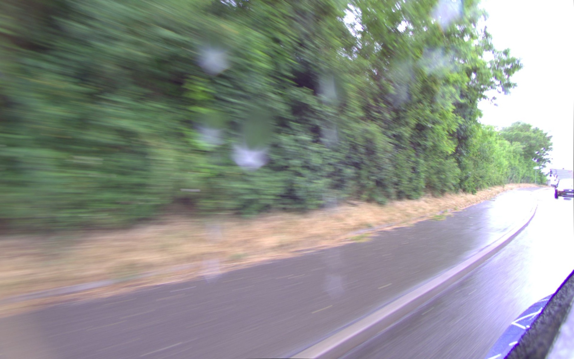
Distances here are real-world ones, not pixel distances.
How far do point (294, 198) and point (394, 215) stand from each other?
340cm

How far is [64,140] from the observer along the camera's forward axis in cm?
423

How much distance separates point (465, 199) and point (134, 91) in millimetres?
14568

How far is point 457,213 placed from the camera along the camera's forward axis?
1087 centimetres

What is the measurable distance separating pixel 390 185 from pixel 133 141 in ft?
24.7

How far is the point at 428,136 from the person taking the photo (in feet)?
36.4

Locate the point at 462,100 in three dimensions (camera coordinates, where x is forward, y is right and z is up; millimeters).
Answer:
(15004, 9075, 3702)

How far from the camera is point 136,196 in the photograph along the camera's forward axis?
4.45m

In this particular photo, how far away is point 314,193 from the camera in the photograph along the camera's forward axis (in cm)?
672

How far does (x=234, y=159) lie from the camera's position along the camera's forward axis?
5.38 metres

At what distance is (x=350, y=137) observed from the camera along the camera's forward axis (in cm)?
763

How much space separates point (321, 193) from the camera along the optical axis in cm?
707

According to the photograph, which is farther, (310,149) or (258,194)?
(310,149)

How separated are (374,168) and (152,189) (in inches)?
249

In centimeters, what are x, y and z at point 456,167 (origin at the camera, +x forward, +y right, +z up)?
(1495, 875, 43)

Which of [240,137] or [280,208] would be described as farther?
[280,208]

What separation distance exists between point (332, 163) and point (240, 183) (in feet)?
9.14

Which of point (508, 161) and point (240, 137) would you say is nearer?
point (240, 137)

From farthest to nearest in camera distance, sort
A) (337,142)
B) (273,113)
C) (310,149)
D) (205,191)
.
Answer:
1. (337,142)
2. (310,149)
3. (273,113)
4. (205,191)

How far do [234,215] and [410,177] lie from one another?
7648mm

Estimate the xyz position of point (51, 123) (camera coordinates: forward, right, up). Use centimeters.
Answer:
(388, -303, 66)

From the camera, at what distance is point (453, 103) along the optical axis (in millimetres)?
14236

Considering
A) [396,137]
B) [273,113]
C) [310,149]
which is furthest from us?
[396,137]
